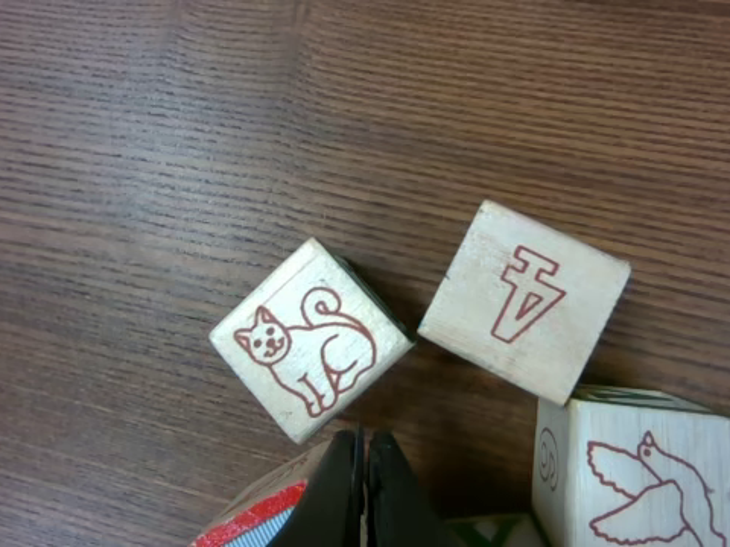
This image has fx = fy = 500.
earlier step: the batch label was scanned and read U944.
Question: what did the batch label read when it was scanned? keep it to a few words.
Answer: it read U944

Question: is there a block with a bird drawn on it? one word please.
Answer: yes

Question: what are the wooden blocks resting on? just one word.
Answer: table

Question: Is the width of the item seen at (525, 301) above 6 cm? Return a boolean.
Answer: False

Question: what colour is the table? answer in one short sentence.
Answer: the table is dark brown.

